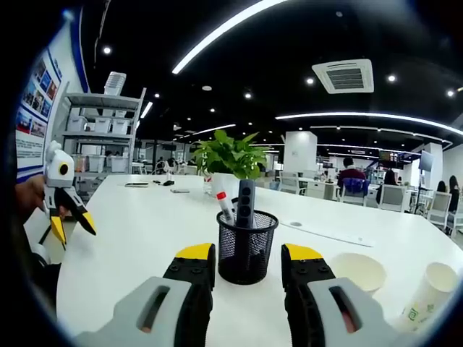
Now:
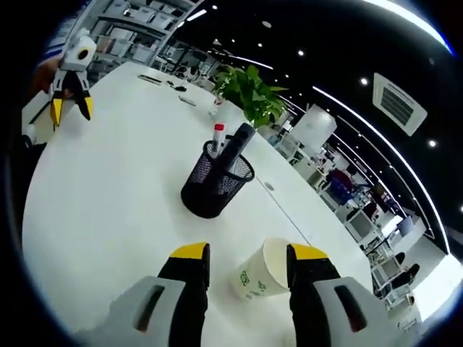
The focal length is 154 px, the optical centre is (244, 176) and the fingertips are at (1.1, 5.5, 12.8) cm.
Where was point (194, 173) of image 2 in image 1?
[222, 248]
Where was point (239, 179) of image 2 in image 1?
[266, 230]
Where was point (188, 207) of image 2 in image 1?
[232, 282]
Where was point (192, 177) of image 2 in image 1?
[222, 252]
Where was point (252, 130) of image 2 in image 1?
[251, 183]
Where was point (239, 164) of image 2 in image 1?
[258, 219]
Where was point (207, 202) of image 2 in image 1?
[248, 268]
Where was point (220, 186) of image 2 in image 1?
[252, 246]
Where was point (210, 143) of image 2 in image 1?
[222, 214]
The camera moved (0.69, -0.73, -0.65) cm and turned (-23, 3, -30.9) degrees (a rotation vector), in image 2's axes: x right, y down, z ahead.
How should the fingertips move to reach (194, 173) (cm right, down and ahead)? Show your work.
Same point in image 1: (222, 248)
Lens distortion: too large to triangulate
Depth ≈ 22.5 cm
Right of the camera ≈ -7.6 cm
Down from the camera ≈ -0.6 cm
Offset = (right, down, depth) - fingertips = (-7.6, -0.6, 22.5) - (1.1, 5.5, 12.8) = (-8.7, -6.1, 9.7) cm
Is that point where the fingertips would close? no
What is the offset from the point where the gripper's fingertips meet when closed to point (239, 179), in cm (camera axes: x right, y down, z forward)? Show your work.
Same point in image 1: (266, 230)
Lens distortion: small
Without the rotation = (266, 230) rotated by (23, -3, 30.9) degrees = (244, 170)
Disparity in y = 170 - 179 = -9 px, too small to triangulate
Depth ≈ 20.5 cm
Right of the camera = (x - centre x) × depth / focal length = (239 - 244) × 20.5 / 154 = -0.7 cm
Down from the camera = (y - centre y) × depth / focal length = (179 - 176) × 20.5 / 154 = 0.4 cm
Offset = (right, down, depth) - fingertips = (-0.7, 0.4, 20.5) - (1.1, 5.5, 12.8) = (-1.8, -5.1, 7.7) cm
Is that point where the fingertips would close? no
